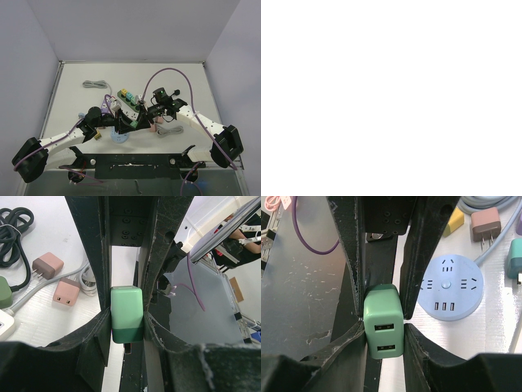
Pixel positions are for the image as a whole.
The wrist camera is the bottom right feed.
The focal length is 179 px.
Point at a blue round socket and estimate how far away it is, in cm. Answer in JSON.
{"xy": [451, 289], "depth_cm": 27.9}
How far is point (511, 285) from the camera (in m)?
0.268
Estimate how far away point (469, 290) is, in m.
0.266
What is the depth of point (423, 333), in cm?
30.6
